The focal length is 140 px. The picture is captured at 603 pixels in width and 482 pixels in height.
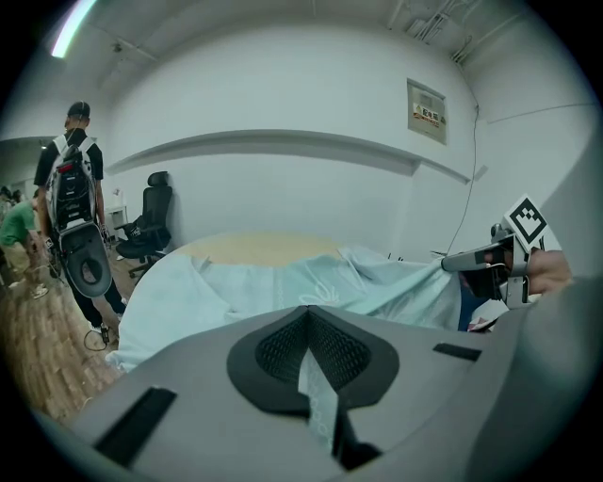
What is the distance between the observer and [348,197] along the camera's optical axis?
1172 millimetres

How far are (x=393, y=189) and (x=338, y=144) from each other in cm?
62.3

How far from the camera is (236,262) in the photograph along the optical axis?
46.9 centimetres

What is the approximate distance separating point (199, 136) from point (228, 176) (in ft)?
1.575

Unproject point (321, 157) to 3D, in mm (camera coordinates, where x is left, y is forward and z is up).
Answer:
(-152, 1089, 681)

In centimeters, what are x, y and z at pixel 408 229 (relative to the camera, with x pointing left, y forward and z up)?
(-94.9, 112.0, 9.0)

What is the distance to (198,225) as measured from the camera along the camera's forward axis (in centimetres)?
133.8

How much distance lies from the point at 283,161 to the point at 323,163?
1.122 ft

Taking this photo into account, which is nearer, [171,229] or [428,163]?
[428,163]

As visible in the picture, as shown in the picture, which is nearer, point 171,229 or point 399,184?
point 399,184

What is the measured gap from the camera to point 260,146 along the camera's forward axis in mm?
1082

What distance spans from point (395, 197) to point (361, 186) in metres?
0.342

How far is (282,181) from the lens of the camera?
3.826 ft

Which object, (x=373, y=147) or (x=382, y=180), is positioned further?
(x=382, y=180)

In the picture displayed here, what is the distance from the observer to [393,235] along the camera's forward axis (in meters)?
1.244

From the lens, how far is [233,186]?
3.937 feet

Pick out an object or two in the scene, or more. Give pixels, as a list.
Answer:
- wall sign (428, 111)

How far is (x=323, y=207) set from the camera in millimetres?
1213
